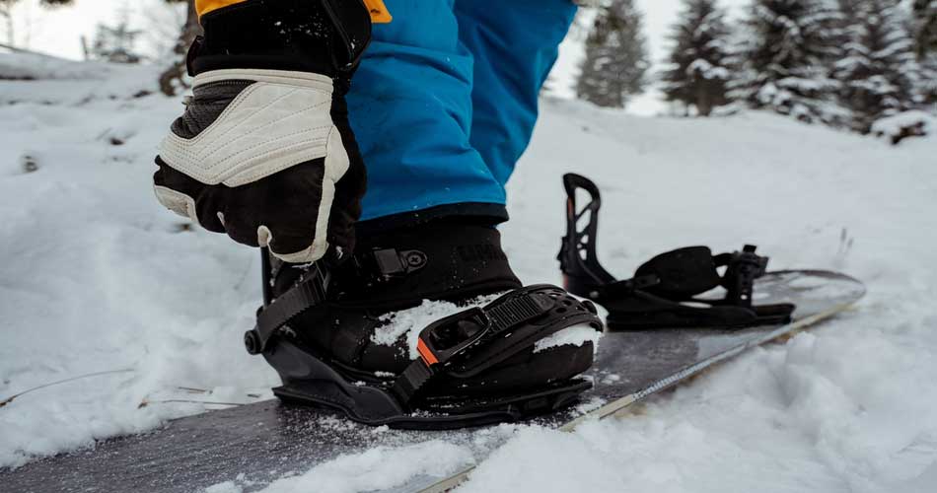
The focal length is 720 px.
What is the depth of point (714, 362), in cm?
88.8
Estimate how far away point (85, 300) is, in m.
0.976
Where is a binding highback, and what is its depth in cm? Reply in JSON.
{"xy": [581, 239], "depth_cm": 117.3}
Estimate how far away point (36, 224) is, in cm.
104.3
